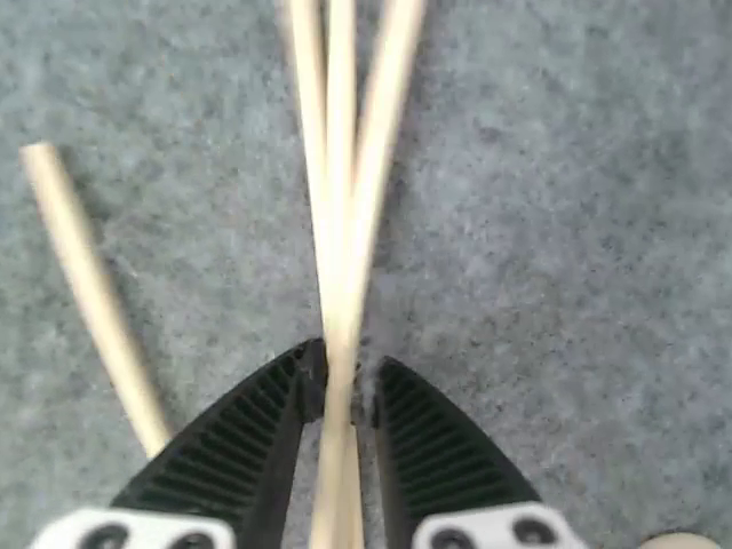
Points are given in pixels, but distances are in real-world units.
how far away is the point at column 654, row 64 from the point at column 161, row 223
roughly 11.2cm
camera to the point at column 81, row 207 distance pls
roughly 10.7cm
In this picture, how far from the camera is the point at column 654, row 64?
roughly 11.3cm
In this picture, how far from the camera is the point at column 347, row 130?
roughly 10.4cm
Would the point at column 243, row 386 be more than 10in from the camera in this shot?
no
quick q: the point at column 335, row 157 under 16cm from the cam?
yes
